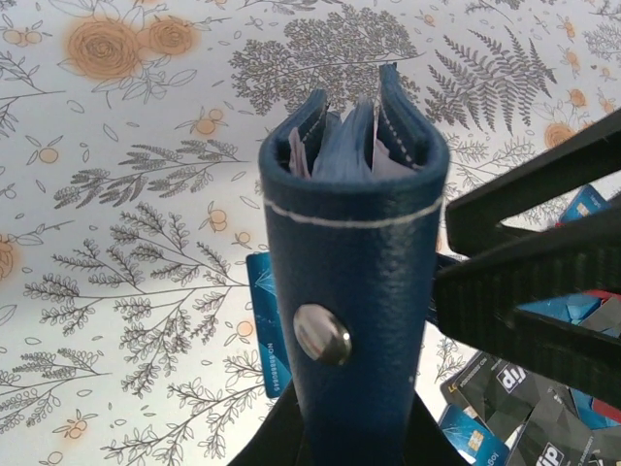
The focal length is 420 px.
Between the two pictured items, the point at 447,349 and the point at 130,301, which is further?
the point at 447,349

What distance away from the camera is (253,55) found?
297 mm

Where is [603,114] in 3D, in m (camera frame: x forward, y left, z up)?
(0.374, -0.278, 0.113)

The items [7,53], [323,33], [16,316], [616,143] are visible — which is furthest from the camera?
[323,33]

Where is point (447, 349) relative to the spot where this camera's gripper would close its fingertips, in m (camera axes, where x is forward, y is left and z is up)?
(0.183, -0.084, -0.045)

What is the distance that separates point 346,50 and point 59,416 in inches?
11.58

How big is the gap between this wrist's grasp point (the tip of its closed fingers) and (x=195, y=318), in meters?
0.17

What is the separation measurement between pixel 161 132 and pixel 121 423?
16.7 centimetres

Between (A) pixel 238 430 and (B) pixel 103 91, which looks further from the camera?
(B) pixel 103 91

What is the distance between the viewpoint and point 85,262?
239 mm

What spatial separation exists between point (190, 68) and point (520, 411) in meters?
0.32

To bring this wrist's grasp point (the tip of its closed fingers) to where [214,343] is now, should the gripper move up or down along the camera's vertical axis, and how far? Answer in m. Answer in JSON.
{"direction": "down", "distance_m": 0.029}

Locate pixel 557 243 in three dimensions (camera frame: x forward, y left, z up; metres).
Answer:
(0.072, -0.044, -0.002)

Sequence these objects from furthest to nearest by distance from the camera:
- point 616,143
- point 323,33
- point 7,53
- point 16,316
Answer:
point 323,33
point 7,53
point 16,316
point 616,143

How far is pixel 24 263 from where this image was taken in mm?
232

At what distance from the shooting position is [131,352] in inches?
9.20

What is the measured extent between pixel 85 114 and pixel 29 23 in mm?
66

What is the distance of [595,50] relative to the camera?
39.4 cm

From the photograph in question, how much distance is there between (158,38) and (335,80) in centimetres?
12.2

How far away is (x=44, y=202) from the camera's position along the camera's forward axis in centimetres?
24.2

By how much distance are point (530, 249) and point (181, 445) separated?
0.22 m

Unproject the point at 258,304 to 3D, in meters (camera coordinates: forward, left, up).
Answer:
(0.256, 0.030, -0.043)

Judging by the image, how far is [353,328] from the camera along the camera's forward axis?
0.05 m

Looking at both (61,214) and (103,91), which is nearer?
(61,214)

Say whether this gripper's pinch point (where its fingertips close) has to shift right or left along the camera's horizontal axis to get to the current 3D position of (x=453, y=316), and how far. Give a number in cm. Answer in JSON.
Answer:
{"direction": "right", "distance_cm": 2.2}

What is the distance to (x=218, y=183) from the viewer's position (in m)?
0.27

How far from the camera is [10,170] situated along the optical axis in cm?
24.2
